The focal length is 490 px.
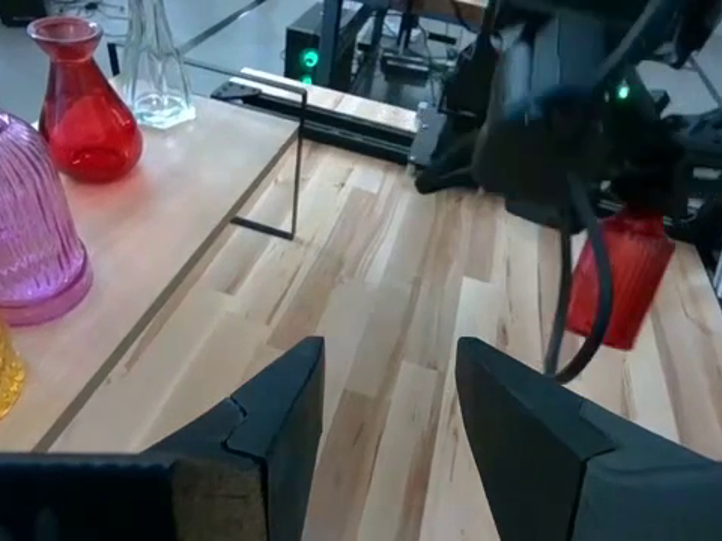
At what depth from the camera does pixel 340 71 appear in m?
2.18

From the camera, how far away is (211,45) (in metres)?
3.07

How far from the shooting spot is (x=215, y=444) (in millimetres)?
60

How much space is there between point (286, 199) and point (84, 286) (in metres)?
0.36

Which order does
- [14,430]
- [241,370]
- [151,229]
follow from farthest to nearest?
[241,370]
[151,229]
[14,430]

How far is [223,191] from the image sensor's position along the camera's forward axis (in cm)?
37.8

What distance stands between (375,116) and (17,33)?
3.04 metres

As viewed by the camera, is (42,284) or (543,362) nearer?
(42,284)

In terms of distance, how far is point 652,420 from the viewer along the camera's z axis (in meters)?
0.46

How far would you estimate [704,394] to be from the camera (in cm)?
49.4

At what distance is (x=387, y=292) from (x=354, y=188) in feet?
0.64

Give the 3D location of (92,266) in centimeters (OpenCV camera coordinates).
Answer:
(-16.8, -0.2, 30.0)

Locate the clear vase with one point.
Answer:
[155, 68]

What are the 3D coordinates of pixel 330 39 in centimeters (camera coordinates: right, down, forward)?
(-11.9, -88.0, 185.6)

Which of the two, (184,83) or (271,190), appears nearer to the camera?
(184,83)

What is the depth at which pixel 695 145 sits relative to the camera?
0.940 ft

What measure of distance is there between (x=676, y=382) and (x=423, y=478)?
0.30 meters

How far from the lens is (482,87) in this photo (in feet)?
2.02
